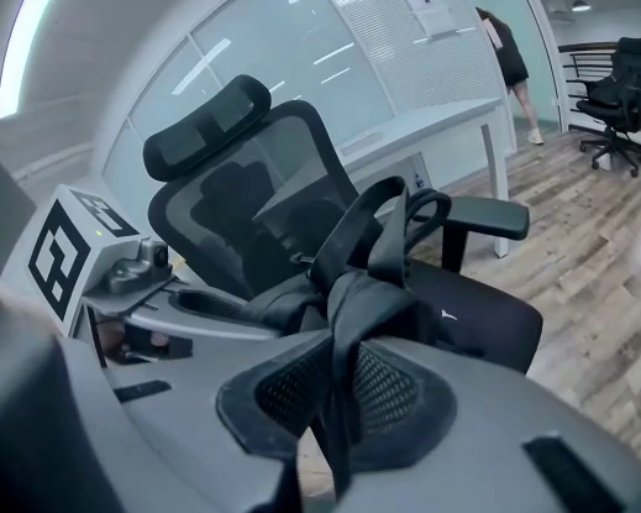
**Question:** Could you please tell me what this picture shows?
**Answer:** It shows a wide-angle view of an office with a gripper holding a black strap in front of a black mesh office chair.

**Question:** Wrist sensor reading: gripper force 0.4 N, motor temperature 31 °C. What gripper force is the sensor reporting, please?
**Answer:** It reports 0.4 N.

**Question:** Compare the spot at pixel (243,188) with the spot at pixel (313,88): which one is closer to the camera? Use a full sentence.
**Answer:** In this photo, of the spot at pixel (243,188) and the spot at pixel (313,88), the one closer to the camera is the spot at pixel (243,188).

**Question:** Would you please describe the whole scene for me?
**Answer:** A gripper with dark, textured fingers is in the foreground with a looped black strap, and a black mesh office chair with a headrest stands just beyond it. Behind the chair are a white table, glass partitions and a wood-look floor. A person in dark clothing and another black chair can be seen toward the upper right, and a white block with black-and-white markers is on the left.

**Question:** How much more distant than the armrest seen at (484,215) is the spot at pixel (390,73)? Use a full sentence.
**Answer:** Taking the armrest seen at (484,215) as the reference, the spot at pixel (390,73) is farther away by 69.3 cm.

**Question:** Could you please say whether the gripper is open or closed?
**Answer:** The gripper looks closed around a black strap.

